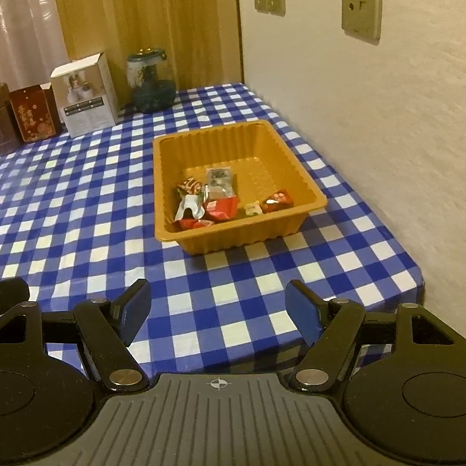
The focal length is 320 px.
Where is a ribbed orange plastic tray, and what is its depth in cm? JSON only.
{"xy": [265, 167], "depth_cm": 55.9}
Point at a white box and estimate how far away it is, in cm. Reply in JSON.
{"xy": [83, 88], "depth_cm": 70.2}
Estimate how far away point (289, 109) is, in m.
0.669
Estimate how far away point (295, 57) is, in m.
0.575
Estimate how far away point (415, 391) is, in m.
0.047
